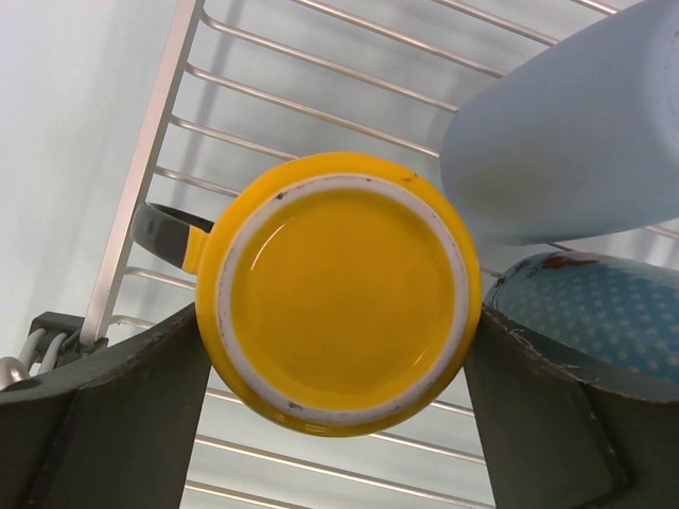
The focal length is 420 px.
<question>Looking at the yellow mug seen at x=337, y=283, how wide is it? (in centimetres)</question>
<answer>7.7</answer>
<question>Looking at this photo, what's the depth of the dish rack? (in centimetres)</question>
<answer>23.3</answer>
